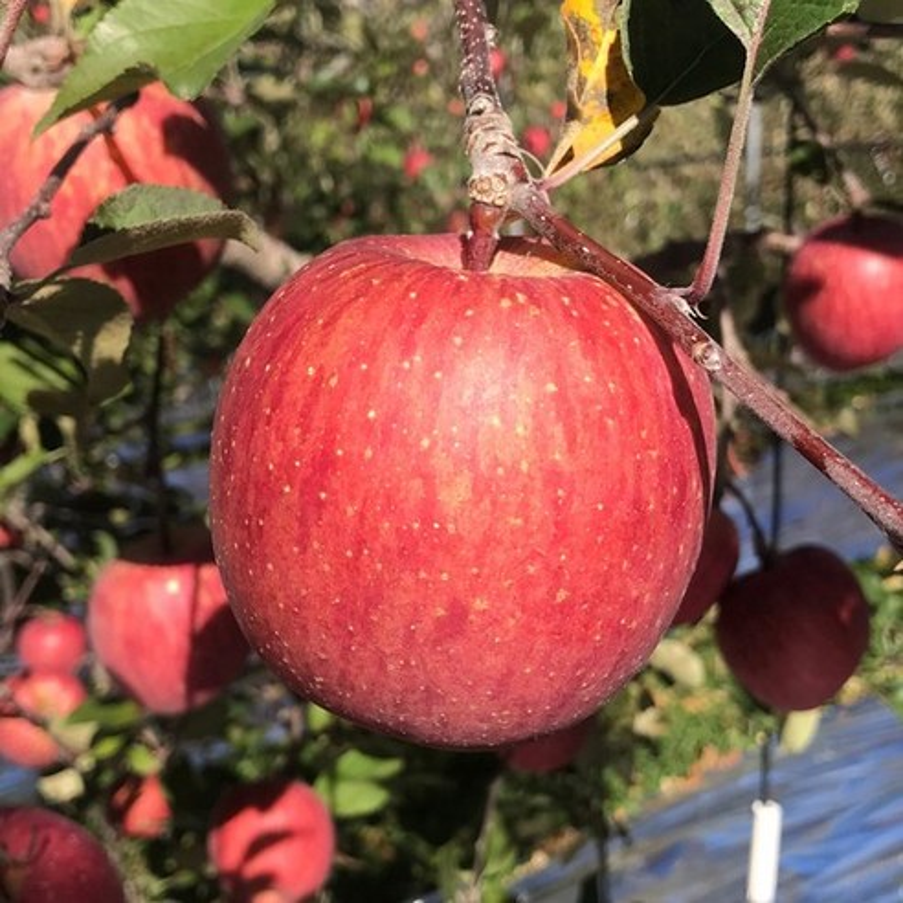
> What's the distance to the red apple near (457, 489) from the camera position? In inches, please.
I'd say 12.9 in.
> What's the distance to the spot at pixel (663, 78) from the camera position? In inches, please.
I'd say 13.6 in.
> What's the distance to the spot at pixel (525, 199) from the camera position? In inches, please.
I'd say 12.8 in.
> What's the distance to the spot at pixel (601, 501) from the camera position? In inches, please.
I'd say 13.1 in.
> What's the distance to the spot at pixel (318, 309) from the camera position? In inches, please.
I'd say 13.3 in.
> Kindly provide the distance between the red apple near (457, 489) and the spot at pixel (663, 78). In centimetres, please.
Straight line: 8.2 cm.
